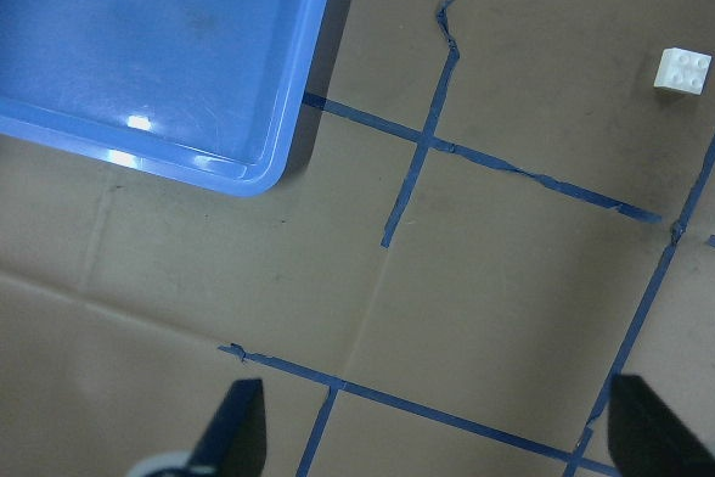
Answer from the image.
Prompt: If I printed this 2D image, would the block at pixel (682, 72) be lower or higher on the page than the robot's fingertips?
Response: higher

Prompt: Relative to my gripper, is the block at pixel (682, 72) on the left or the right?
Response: right

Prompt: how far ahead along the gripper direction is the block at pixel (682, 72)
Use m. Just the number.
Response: 0.309

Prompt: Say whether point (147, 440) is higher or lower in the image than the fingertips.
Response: lower

